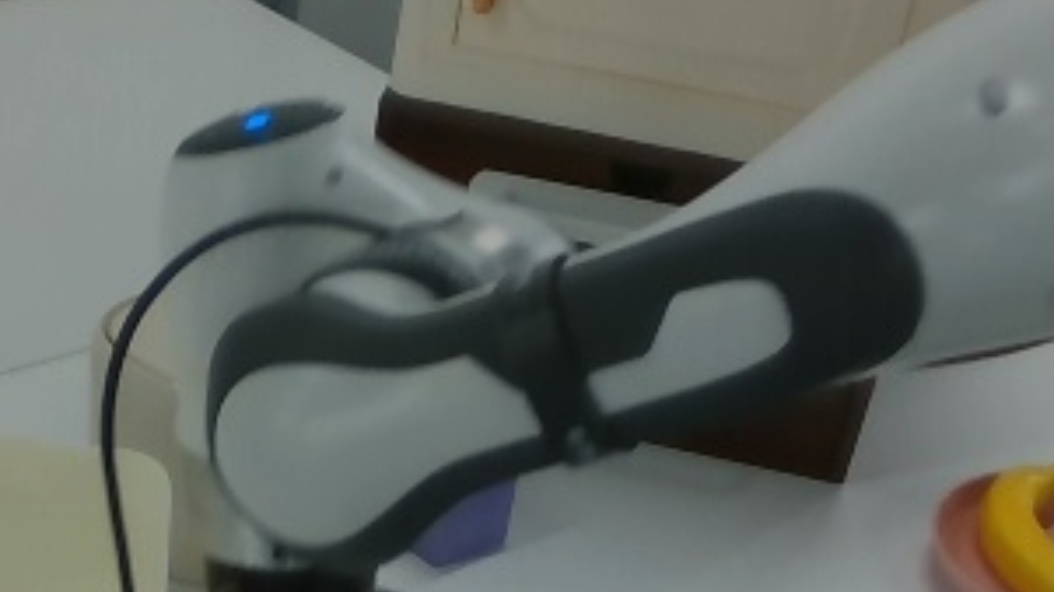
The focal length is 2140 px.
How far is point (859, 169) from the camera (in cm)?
63.1
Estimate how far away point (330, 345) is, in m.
0.71
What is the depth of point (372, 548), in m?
0.74
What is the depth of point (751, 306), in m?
0.64
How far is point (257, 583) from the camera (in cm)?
88.8
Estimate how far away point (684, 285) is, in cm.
64.8
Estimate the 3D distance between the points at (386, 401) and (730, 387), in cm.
11.3
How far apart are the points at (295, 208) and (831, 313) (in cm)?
24.0
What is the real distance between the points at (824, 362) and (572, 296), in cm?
7.9
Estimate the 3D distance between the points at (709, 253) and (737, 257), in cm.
0.9
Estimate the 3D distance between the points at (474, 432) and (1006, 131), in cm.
18.6
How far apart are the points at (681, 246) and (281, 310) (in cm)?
14.8
